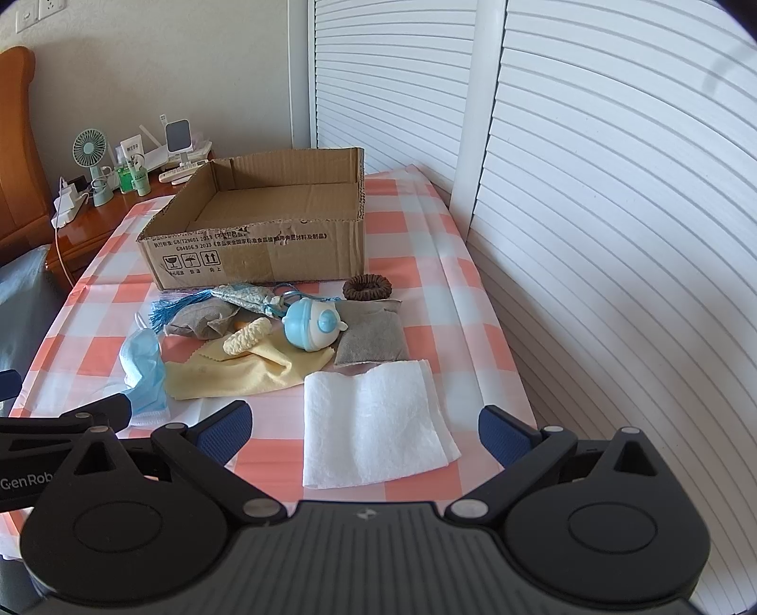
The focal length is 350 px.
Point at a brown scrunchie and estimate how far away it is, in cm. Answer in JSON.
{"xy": [369, 287], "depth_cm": 37.6}
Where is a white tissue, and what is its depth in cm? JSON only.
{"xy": [374, 426], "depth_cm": 25.8}
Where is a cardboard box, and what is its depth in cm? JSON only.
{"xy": [295, 223], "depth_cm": 32.6}
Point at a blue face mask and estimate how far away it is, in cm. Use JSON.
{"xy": [143, 366], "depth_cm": 25.0}
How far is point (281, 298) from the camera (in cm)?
33.8
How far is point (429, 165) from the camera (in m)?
0.593
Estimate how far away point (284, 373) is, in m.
0.287
